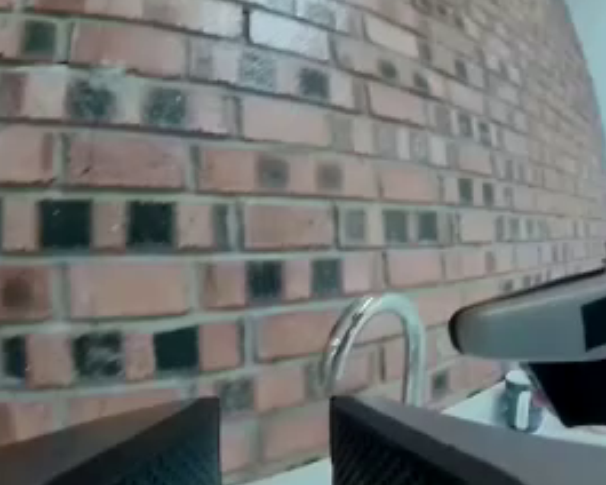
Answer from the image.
Based on this photo, what's the distance between pixel x=595, y=170 and pixel x=186, y=142? Give it in cm. Roughly is fine.
Answer: 136
What's the range from the camera to pixel x=595, y=170? Give it in cm. Roughly is fine.
Answer: 103
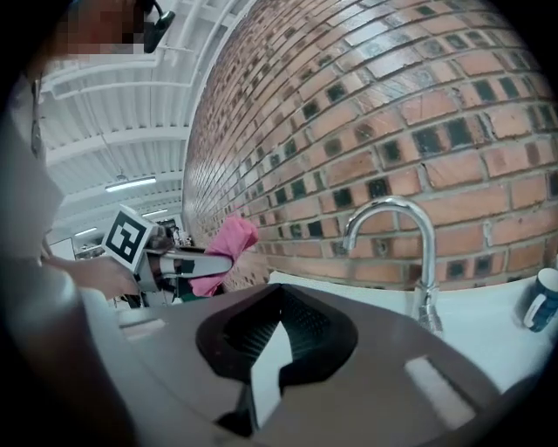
Based on this photo, what's the distance between pixel x=308, y=298 and pixel x=180, y=217? Give it in cm. Roughly is fine.
Answer: 624
What's the range from the camera to pixel x=225, y=206? Give it in cm. Roughly is fine.
Answer: 82
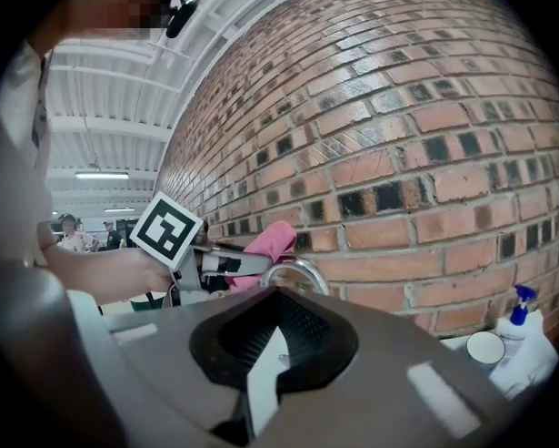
Based on this photo, what's the distance between pixel x=181, y=250 and pixel x=306, y=143? Give it in cm. Roughly is fine.
Answer: 31
What's the range from the camera to pixel x=351, y=150? Give it in cm. Roughly is fine.
Answer: 23
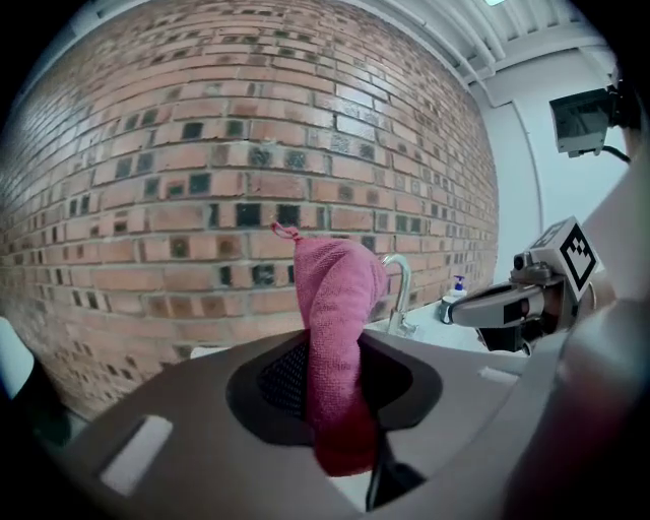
Based on this photo, what's the distance between pixel x=457, y=268 and pixel x=374, y=145? Give it in cm. Roughly is fine.
Answer: 65
What's the range from the camera to pixel x=297, y=218? Give it in cm. Roughly is fine.
Answer: 31
